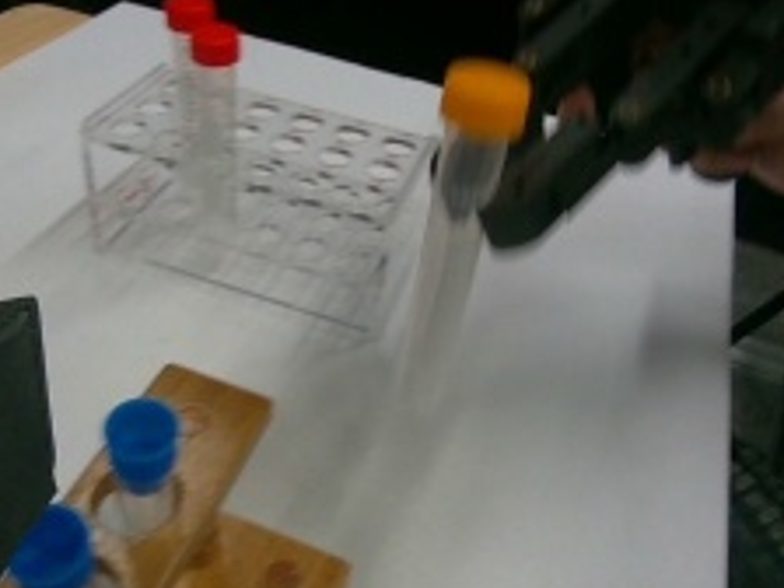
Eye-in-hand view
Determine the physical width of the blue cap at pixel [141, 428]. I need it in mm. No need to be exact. 14mm
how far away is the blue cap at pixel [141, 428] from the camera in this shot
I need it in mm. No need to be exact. 165mm
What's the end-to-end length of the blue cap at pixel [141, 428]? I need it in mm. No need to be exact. 20mm
